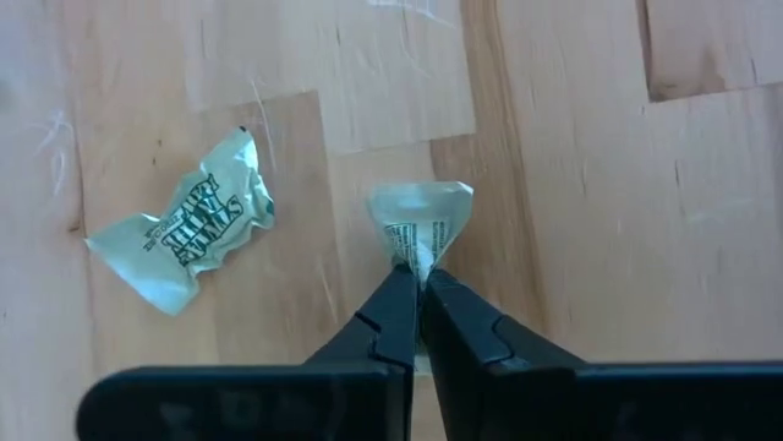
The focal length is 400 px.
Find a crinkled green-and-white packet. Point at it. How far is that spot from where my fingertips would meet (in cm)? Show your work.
Where the fingertips would meet: at (428, 286), depth ≈ 10.9 cm
Crinkled green-and-white packet: at (155, 250), depth ≈ 11.7 cm
Ahead = object depth - fingertip depth = 11.7 - 10.9 = 0.8 cm
Right of the fingertips ≈ -8.0 cm
Down from the fingertips ≈ -0.9 cm
Distance = √(ahead² + right² + down²) = √(0.8² + (-8.0)² + (-0.9)²) = 8.1 cm
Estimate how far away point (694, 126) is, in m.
0.10
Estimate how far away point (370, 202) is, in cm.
11.3
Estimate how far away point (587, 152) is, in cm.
10.2
